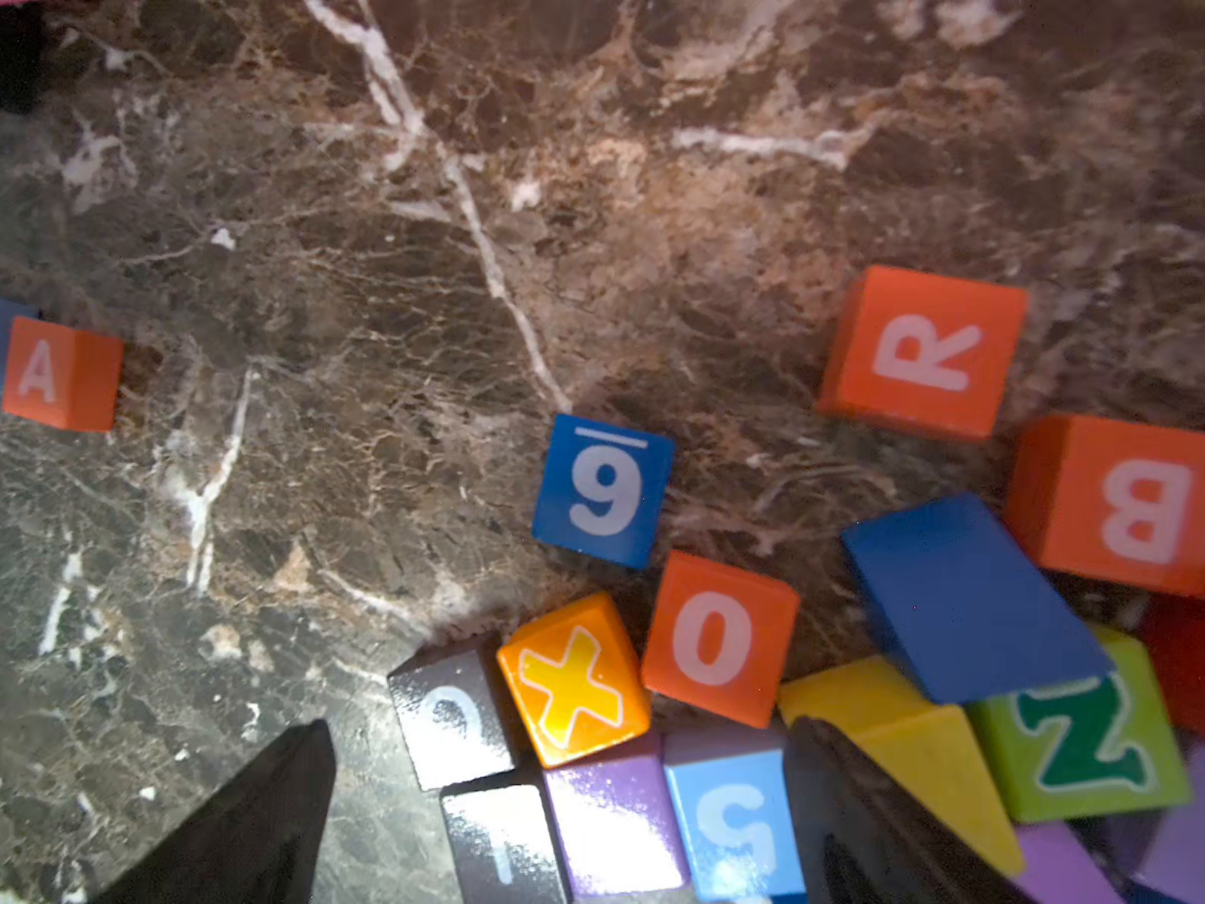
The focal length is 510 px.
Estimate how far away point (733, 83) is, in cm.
12.8
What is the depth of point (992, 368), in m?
0.103
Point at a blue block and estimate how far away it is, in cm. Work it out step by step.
Position in the image: (971, 623)
Endpoints: (898, 666), (1028, 559)
Span in pixels = √((1028 − 898)² + (666 − 559)²) = 168 px
True span ≈ 3.3 cm
Depth = focal length × true span ÷ span in pixels = 510 × 3.3 ÷ 168 = 10.0 cm
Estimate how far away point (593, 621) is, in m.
0.118
